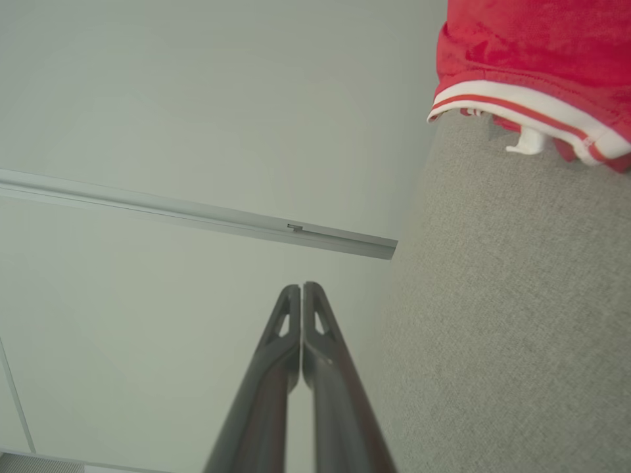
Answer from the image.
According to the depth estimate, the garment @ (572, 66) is sixteen centimetres from the camera.
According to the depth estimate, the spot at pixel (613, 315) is fifteen centimetres from the camera.
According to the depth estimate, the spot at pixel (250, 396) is six centimetres from the camera.
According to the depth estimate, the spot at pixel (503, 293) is twenty-two centimetres from the camera.
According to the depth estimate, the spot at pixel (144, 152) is sixty-seven centimetres from the camera.
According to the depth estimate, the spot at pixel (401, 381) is thirty-two centimetres from the camera.
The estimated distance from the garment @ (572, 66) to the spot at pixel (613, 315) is eleven centimetres.
